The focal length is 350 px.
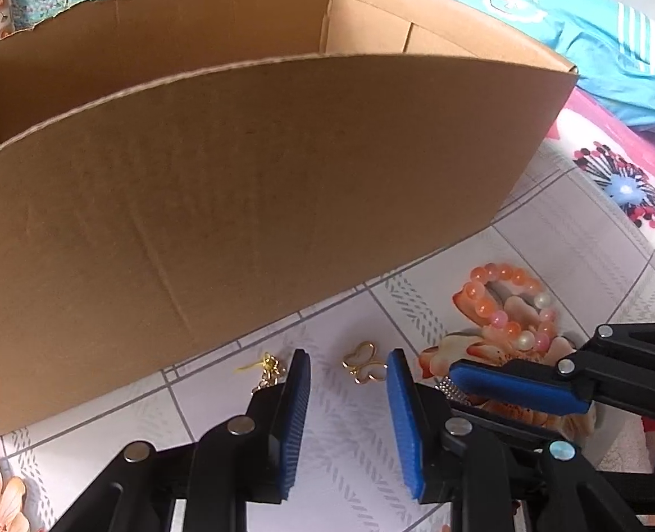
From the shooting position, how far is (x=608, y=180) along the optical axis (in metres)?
0.237

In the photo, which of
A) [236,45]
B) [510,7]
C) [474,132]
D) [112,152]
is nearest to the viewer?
[112,152]

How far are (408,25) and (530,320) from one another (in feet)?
0.628

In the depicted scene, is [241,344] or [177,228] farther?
[241,344]

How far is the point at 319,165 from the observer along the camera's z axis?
0.080 meters

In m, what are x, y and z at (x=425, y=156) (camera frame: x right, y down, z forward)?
(0.030, -0.034, 0.099)

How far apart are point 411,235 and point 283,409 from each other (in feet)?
0.298

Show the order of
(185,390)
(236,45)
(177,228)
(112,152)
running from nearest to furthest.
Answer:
1. (112,152)
2. (177,228)
3. (185,390)
4. (236,45)

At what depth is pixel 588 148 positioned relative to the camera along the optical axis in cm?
25.3

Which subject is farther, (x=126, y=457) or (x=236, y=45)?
(x=236, y=45)

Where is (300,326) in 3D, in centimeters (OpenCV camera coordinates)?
(-1.1, 2.6, 14.5)

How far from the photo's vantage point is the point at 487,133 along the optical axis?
0.106 m

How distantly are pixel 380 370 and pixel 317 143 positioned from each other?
98mm

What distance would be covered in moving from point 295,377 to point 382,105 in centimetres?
8.0

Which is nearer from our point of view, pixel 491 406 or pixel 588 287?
pixel 491 406

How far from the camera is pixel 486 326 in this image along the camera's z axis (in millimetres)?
154

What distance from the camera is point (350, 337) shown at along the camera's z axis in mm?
145

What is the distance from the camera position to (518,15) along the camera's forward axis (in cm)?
42.1

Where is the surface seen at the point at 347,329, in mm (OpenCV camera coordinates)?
(9, 27, 147)

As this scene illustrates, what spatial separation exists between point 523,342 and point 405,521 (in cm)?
9.9

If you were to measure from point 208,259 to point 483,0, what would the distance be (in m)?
0.698

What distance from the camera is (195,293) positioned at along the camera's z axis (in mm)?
96

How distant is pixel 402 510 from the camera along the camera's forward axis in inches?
4.08
